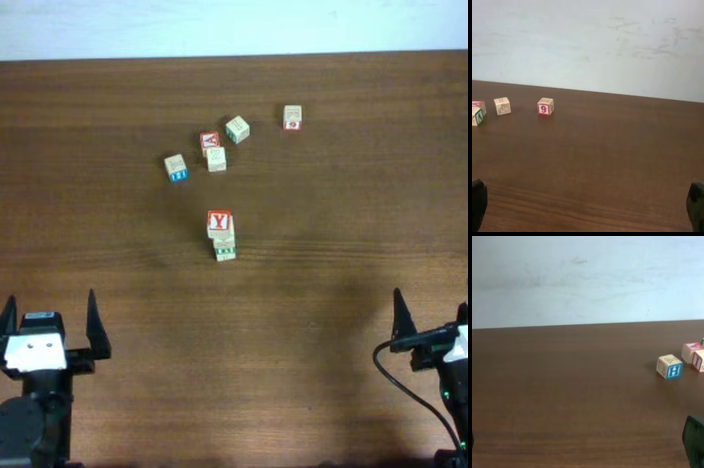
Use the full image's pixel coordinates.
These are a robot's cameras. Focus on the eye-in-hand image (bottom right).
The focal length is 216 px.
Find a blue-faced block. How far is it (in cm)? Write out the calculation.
Location: (671, 368)
Edge pixels: (669, 354), (669, 378)
Apparent span = 378 - 354 = 24 px
Real span ≈ 4.5 cm
Depth = focal length · real span / apparent span = 216 · 4.5 / 24 = 40.5 cm
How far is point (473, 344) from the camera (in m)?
0.564
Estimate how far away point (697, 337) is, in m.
0.513
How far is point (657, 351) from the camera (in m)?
0.471
